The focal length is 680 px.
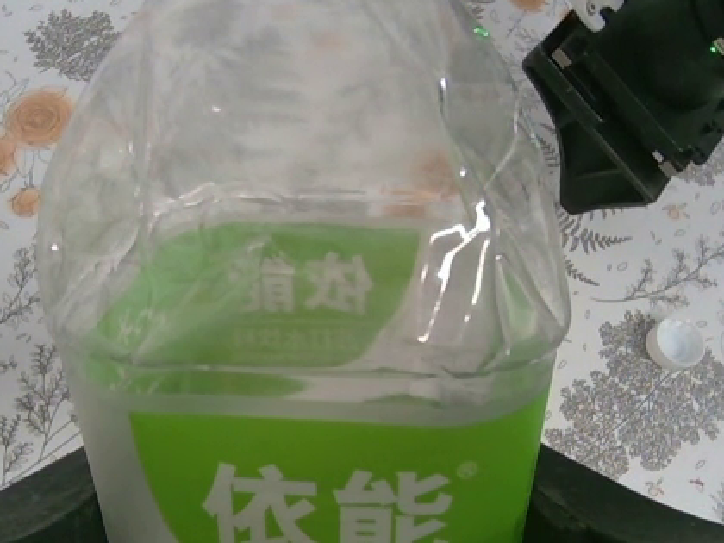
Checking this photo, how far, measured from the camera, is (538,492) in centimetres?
8.6

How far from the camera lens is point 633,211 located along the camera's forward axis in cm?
45.9

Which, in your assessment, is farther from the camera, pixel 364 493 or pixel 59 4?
pixel 59 4

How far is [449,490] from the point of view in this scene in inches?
2.74

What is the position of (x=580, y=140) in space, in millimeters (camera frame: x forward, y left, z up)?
(375, -117, 70)

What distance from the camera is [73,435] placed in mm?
342

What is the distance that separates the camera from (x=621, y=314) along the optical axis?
0.427m

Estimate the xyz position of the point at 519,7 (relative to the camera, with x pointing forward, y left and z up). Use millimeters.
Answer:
(512, -114, 192)

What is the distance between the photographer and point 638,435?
39.8 cm

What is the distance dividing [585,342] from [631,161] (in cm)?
11.5

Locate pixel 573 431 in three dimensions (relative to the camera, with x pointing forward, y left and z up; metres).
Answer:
(0.391, -0.121, -0.093)

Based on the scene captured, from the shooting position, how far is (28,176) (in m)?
0.394

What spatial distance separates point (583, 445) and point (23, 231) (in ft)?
1.136

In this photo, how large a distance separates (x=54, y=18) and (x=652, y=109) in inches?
14.48

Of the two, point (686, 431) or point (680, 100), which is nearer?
point (680, 100)

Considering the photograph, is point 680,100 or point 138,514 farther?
point 680,100

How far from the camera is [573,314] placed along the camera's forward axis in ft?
1.375

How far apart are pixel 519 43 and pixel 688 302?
0.213 metres

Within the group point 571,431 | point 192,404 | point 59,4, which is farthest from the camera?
point 59,4

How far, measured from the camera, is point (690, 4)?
305 millimetres

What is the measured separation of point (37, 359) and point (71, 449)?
0.053 metres

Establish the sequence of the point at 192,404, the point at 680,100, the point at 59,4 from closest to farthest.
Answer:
the point at 192,404
the point at 680,100
the point at 59,4

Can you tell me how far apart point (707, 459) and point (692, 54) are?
0.755 ft
